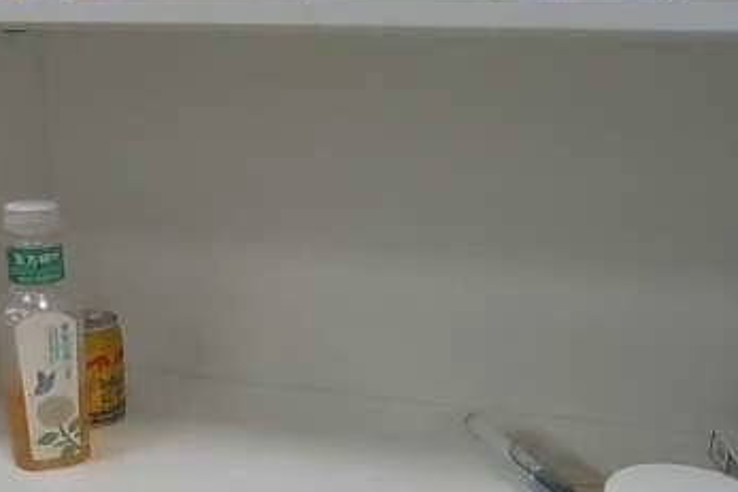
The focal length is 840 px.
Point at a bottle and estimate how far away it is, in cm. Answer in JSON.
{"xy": [41, 333], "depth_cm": 61.1}
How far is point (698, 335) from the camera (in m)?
0.709
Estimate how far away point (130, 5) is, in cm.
50.6
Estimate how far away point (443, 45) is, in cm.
68.9
